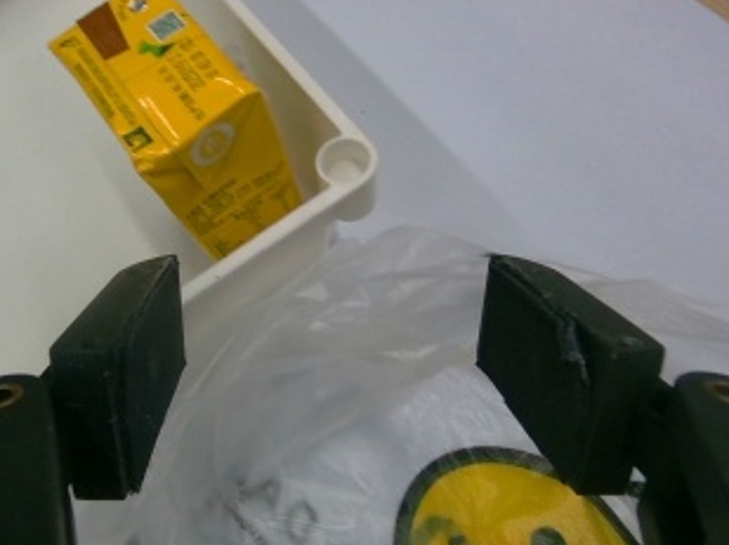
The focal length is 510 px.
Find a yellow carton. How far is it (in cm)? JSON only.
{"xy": [180, 104], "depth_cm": 13.8}
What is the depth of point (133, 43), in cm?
14.9
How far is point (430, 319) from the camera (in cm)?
20.8
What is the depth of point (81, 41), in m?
0.15
